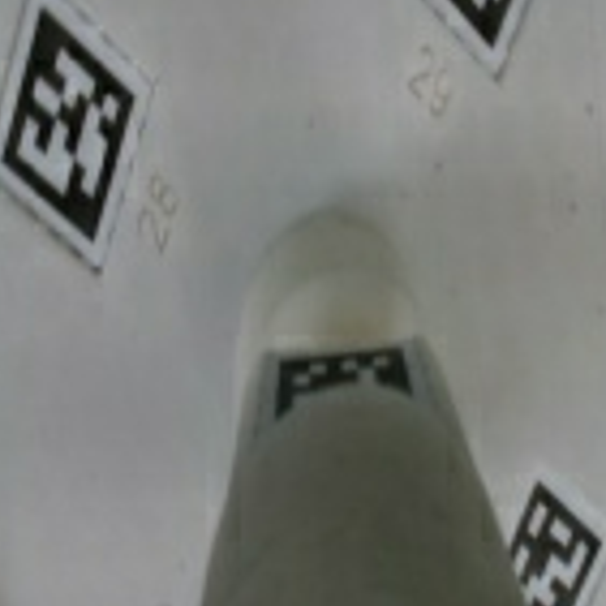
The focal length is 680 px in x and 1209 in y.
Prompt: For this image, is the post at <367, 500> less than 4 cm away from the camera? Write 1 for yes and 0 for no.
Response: 0

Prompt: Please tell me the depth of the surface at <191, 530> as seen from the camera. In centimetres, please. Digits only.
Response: 15.6

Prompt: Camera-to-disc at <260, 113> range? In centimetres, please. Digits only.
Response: 14.1

